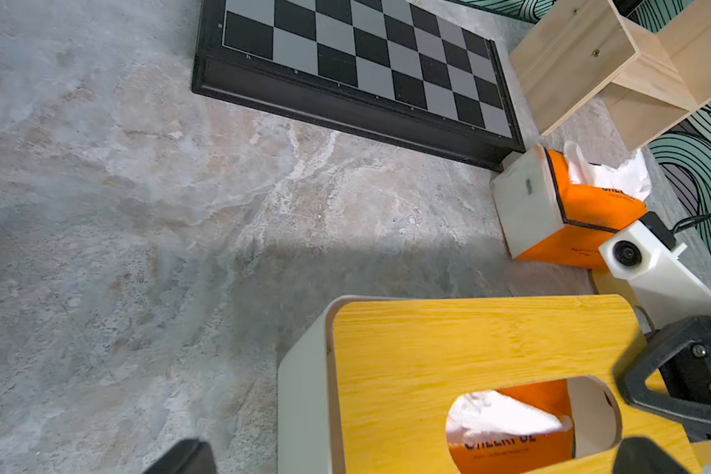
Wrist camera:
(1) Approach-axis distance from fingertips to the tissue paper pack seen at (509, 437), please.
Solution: Approximately 9.0 centimeters
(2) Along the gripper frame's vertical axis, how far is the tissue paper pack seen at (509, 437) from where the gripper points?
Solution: Down by 11.1 centimeters
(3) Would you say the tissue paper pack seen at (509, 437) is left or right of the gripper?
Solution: Right
